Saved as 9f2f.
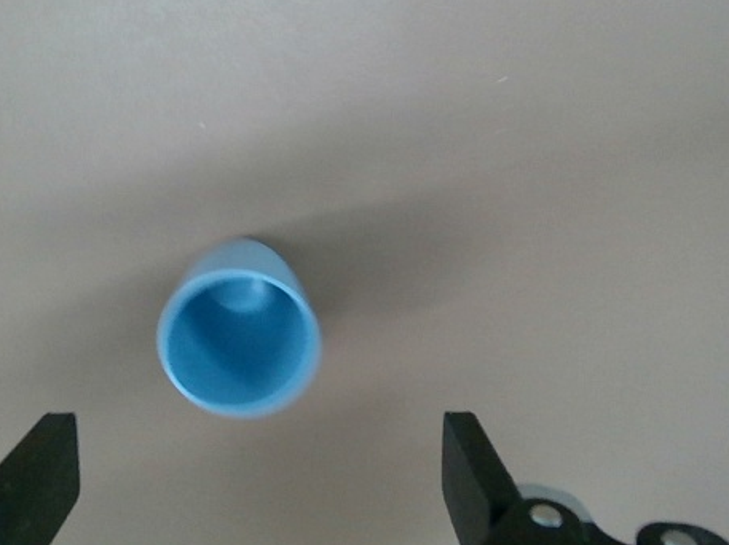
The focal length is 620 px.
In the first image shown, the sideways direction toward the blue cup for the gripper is left.
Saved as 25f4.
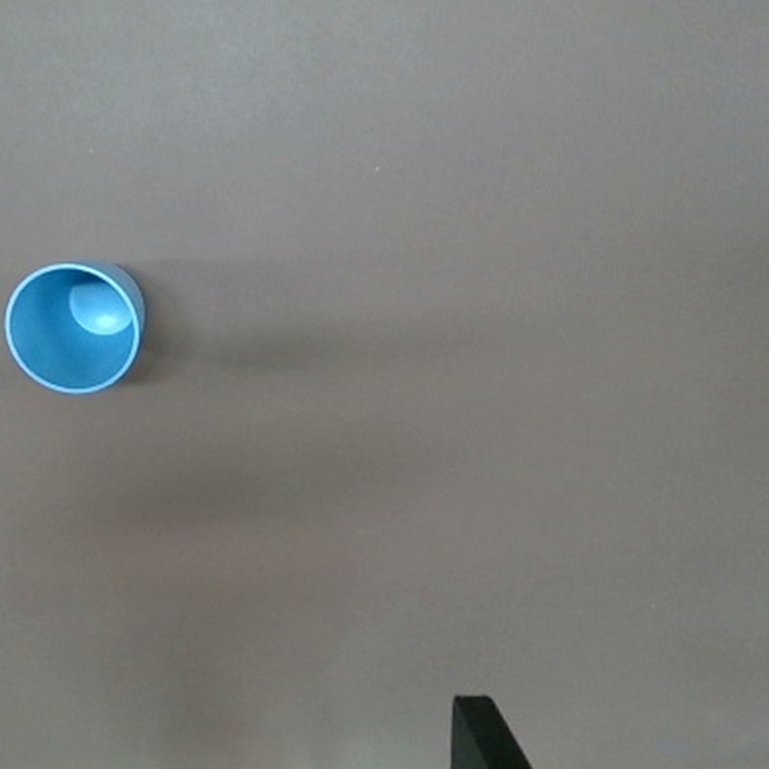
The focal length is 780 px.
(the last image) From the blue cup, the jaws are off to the right as seen in the photo.
